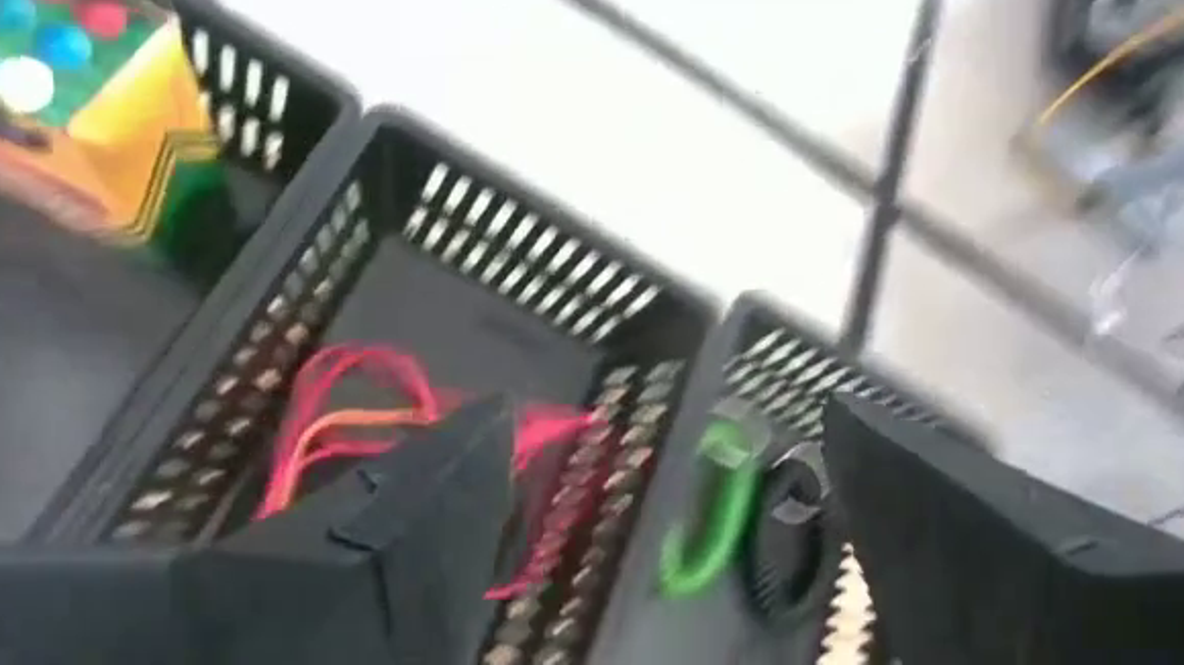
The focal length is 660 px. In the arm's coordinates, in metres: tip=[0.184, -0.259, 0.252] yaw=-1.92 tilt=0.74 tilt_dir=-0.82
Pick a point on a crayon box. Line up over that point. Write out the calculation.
Crayon box: at (94, 96)
Going straight down, the gripper lands at: (514, 452)
Gap right in the image ≈ -0.092 m
Gap up in the image ≈ 0.046 m
Image right, in the arm's axes = (cos(yaw), sin(yaw)) = (cos(-1.92), sin(-1.92)) = (-0.342, -0.940)
Image up, in the arm's axes = (-sin(yaw), cos(yaw)) = (0.940, -0.342)
Move = gap right × image right + gap up × image up = -0.092 × (-0.342, -0.940) + 0.046 × (0.940, -0.342) = (0.075, 0.071) m
Goal = tip + move = (0.184, -0.259) + (0.075, 0.071) = (0.259, -0.188) m
Length of the move = √(0.075² + 0.071²) = 0.103 m
Lined up before the move (within 0.02 m)? 0.103 ≥ 0.02, so no
